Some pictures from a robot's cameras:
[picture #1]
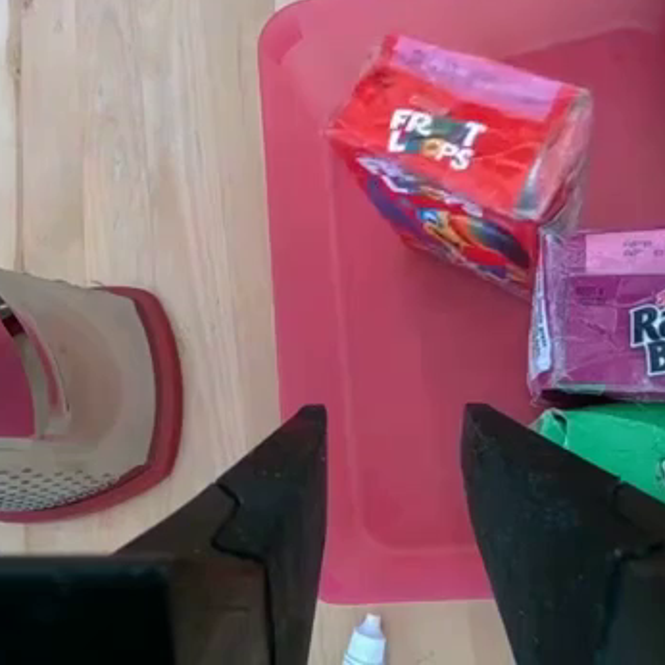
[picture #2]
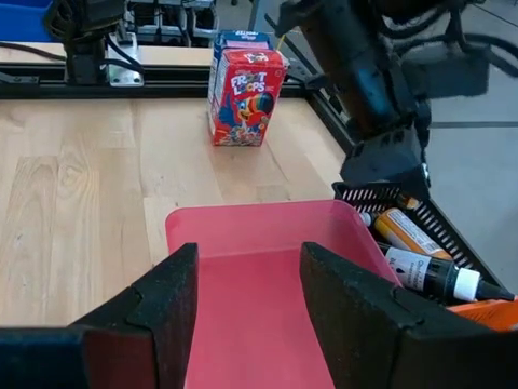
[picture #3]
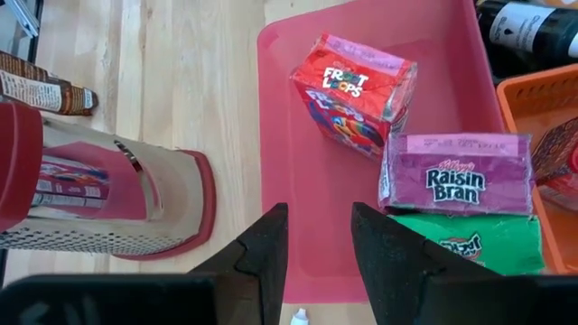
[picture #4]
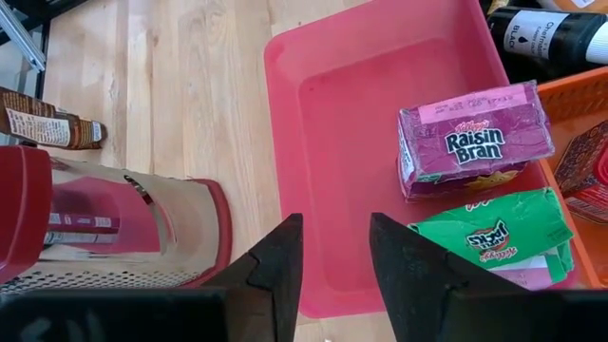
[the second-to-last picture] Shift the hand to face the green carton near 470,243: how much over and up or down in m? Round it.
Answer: right: 0.08 / down: 0.03
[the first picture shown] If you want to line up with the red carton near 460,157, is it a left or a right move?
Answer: right
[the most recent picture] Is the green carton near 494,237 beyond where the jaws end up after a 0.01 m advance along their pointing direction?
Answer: Yes.
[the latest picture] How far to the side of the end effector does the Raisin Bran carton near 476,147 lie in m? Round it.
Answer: right: 0.08
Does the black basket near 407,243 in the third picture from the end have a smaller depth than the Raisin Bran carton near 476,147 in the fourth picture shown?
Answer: No.
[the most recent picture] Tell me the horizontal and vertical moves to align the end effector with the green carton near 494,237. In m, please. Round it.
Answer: right: 0.08 / down: 0.03
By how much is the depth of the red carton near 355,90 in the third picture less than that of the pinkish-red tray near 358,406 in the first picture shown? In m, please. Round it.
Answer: 0.11
